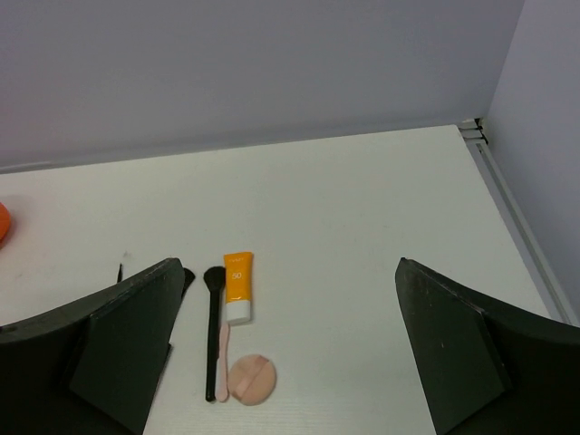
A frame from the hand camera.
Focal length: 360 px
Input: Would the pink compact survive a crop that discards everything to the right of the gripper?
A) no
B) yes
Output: B) yes
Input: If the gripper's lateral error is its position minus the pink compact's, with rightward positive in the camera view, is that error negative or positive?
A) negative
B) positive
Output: B) positive
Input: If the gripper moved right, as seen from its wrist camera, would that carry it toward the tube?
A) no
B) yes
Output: A) no
